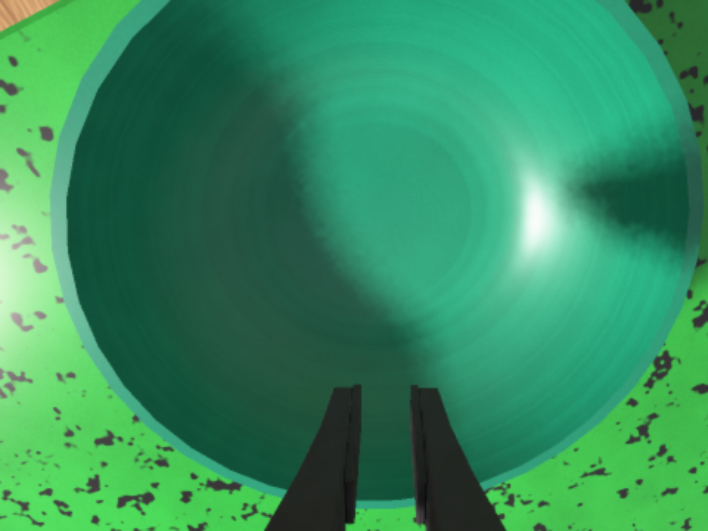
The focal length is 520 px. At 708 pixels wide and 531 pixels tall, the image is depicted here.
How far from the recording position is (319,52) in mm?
121

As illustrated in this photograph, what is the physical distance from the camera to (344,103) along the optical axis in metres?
0.13

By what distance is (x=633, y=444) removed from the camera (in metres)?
0.19

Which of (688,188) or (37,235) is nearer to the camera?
(688,188)

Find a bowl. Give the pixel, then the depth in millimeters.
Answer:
[375,224], 147 millimeters

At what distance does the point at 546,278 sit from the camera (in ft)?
0.47

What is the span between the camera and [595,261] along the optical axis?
0.13 metres

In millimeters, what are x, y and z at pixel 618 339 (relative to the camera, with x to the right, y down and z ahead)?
(66, 19, 126)

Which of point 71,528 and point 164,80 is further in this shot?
point 71,528

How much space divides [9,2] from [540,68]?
1027 mm

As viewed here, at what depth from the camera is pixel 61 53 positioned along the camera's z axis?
0.435ft

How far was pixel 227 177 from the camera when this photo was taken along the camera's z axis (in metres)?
0.14

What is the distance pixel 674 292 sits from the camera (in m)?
0.11

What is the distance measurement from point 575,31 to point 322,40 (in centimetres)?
5.4

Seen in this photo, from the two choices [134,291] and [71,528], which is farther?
[71,528]

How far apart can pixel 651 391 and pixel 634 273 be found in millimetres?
78

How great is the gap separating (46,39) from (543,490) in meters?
0.21

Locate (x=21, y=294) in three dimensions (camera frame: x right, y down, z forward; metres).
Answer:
(-0.098, 0.009, 0.160)
